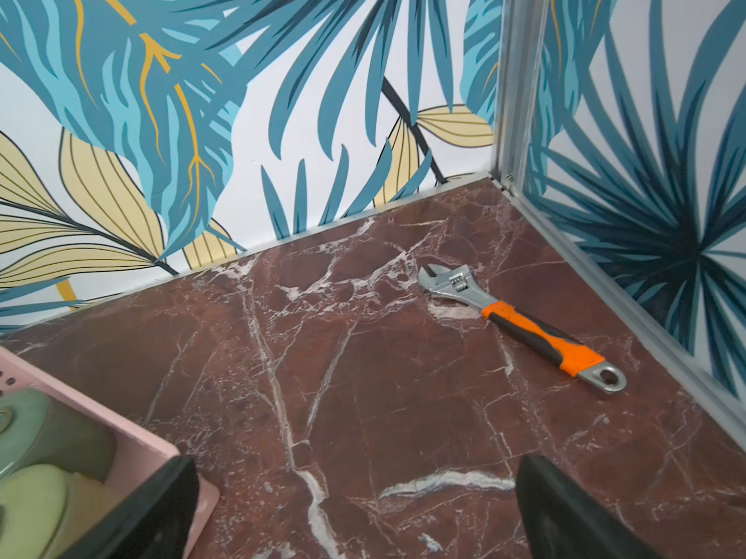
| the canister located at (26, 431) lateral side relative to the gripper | left |
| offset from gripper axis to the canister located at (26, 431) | 26.1cm left, 13.2cm down |
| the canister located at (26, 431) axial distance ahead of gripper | 12.5cm |
